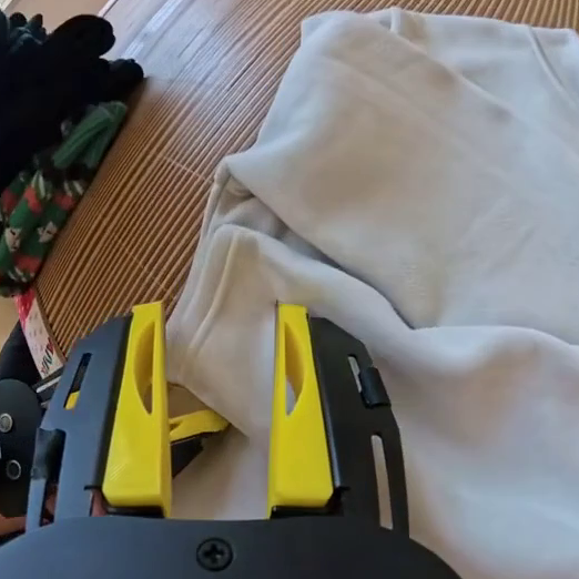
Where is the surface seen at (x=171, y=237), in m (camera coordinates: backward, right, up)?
(-0.257, -0.102, 0.047)

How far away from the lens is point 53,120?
0.29 meters

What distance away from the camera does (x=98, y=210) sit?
31.8 cm

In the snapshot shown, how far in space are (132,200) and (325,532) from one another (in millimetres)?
332

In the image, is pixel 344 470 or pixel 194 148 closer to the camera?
pixel 344 470

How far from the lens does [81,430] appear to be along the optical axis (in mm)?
59

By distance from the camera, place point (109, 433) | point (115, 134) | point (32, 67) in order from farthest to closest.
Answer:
point (115, 134), point (32, 67), point (109, 433)

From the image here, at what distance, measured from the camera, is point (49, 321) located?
298 millimetres

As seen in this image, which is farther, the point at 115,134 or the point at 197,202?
the point at 115,134

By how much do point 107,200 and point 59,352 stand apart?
18.8 centimetres

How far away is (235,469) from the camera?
0.17 meters

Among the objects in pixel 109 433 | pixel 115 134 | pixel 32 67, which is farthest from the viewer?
pixel 115 134

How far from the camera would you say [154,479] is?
0.05 metres

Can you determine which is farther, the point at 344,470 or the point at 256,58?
the point at 256,58

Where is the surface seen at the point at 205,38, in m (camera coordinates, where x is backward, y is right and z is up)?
(-0.330, -0.089, 0.337)

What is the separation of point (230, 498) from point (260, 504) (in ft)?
0.07

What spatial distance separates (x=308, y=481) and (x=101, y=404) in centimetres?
5.6

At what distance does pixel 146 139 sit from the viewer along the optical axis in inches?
12.34

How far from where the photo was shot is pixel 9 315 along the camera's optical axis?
112.9cm

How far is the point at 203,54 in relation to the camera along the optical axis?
319mm

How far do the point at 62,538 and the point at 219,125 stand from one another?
31.1cm

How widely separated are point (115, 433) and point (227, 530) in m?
0.04

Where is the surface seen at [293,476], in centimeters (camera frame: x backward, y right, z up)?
(-6.2, 0.3, -4.1)
